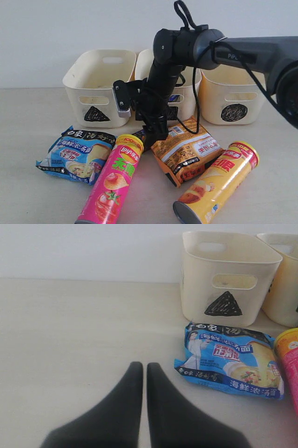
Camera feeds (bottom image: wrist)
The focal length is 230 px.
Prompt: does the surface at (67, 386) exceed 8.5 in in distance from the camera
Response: yes

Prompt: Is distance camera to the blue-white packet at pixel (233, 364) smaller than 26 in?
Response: yes

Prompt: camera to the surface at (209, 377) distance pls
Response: 12.6 in

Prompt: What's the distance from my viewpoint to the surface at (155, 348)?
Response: 17.0 in

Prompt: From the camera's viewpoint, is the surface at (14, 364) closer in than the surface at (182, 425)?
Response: no

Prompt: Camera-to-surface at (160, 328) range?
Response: 19.2 in

